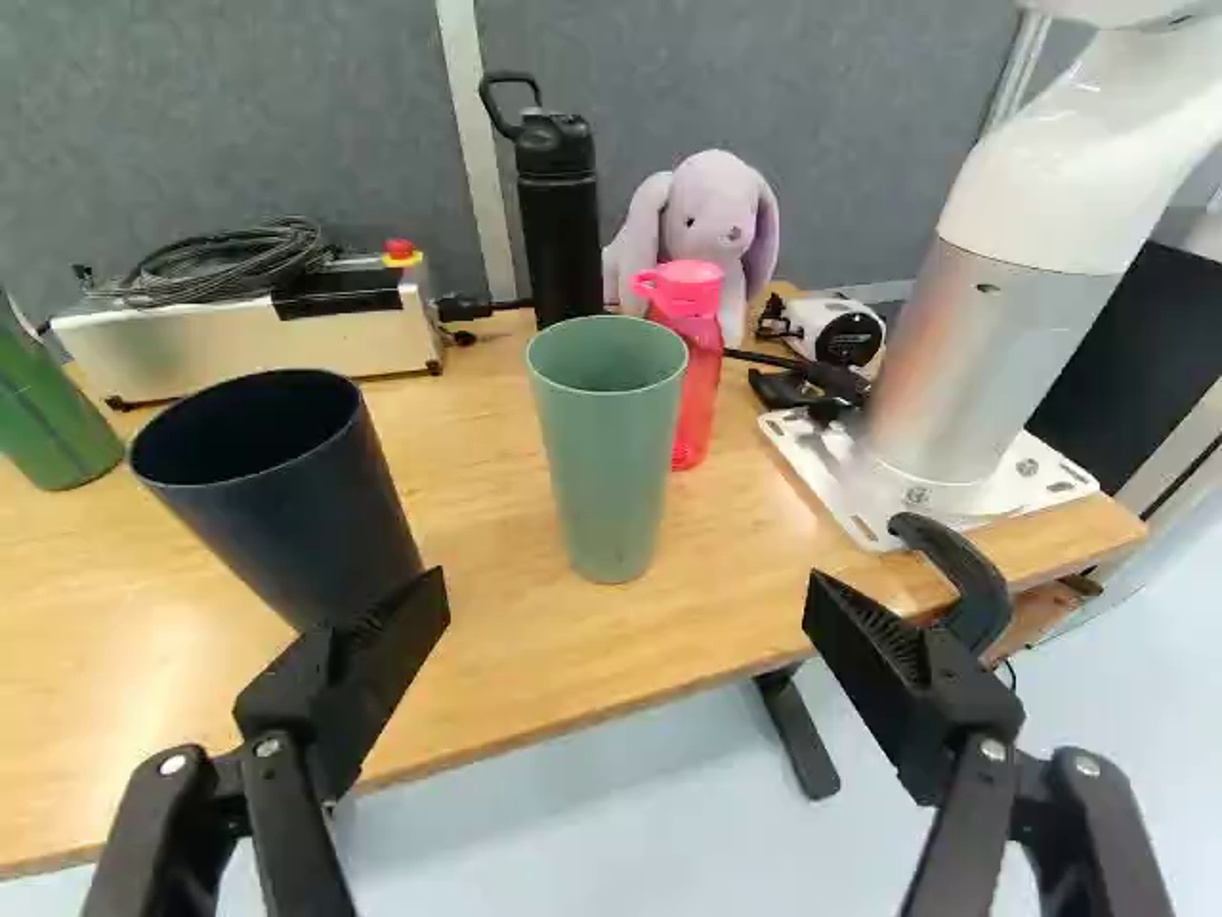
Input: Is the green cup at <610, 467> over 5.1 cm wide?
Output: Yes.
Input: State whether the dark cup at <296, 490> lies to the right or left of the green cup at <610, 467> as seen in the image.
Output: left
